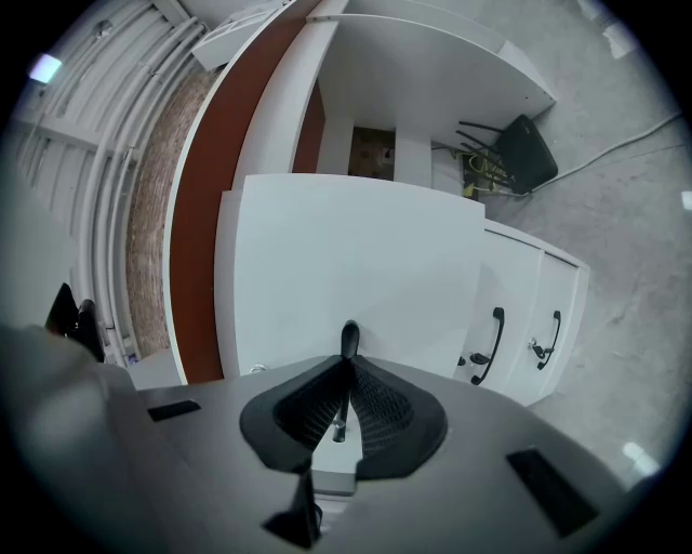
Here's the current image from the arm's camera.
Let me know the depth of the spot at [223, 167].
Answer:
approximately 0.147 meters
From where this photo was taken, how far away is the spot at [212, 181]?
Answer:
approximately 0.138 meters
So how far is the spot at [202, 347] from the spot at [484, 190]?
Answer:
approximately 0.991 meters
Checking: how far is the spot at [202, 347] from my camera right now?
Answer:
approximately 0.148 meters
